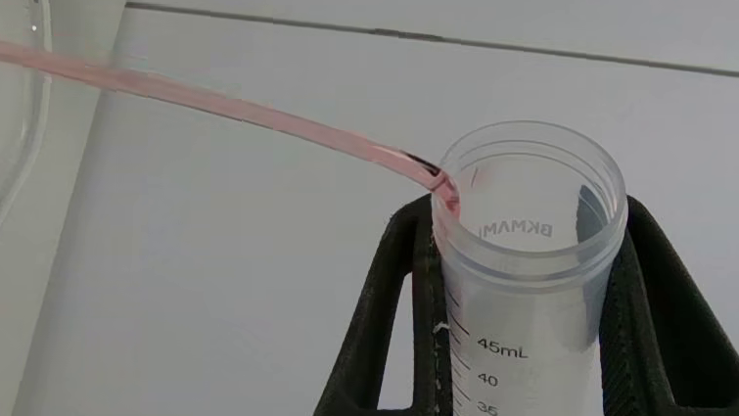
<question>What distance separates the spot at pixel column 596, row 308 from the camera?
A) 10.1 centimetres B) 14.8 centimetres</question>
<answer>B</answer>
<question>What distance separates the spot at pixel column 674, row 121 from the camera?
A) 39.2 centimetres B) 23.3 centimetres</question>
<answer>A</answer>
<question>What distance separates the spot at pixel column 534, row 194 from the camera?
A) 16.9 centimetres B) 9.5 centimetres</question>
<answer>A</answer>
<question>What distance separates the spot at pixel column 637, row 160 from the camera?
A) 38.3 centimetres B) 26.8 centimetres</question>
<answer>A</answer>
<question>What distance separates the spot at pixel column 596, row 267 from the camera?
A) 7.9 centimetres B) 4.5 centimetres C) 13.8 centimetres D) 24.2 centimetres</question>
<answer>C</answer>
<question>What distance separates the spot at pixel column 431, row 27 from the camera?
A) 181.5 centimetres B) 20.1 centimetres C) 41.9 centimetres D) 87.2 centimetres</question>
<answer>C</answer>
